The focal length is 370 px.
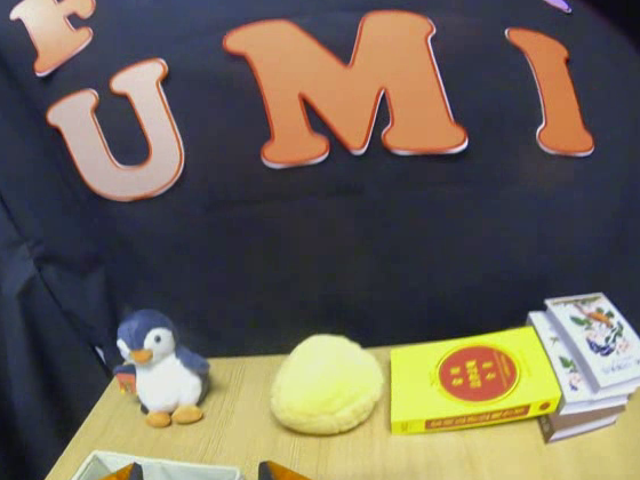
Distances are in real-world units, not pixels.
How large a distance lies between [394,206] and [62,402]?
3.284 feet

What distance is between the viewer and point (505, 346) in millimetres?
543

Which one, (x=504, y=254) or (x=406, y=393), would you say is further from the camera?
(x=504, y=254)

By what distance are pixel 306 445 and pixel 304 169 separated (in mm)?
504

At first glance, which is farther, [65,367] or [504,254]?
[65,367]

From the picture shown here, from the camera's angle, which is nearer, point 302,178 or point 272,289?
point 302,178

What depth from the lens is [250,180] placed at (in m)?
0.666

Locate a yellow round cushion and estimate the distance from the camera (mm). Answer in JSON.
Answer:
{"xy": [327, 383], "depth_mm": 463}

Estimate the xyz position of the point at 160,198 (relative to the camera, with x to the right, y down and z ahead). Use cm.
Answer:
(-31.2, -10.6, 70.7)

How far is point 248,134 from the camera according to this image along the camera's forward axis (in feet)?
2.066

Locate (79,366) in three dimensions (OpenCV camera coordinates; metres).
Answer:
(-0.652, 0.386, 0.817)

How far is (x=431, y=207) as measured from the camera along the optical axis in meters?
0.646

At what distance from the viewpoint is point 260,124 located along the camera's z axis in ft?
2.031

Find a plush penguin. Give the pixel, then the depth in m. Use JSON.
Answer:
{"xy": [161, 367], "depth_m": 0.511}

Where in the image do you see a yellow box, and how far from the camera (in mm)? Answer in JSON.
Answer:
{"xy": [471, 378], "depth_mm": 498}

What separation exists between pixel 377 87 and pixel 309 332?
568mm

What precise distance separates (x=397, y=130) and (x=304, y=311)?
44.4cm

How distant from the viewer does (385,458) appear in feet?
1.398

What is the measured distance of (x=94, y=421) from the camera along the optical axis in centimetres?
52.4

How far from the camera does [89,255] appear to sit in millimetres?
809
